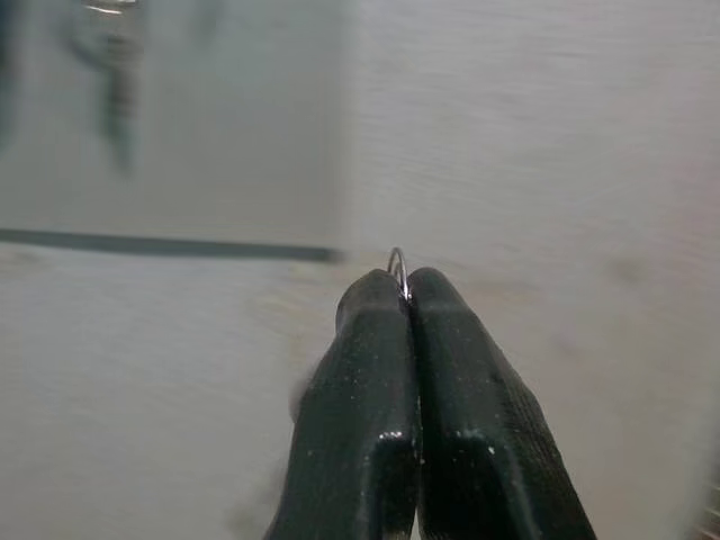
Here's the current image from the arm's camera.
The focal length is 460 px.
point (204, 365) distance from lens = 31.3 cm
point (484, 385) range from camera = 6.2 cm
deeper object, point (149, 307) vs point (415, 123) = Point (149, 307)
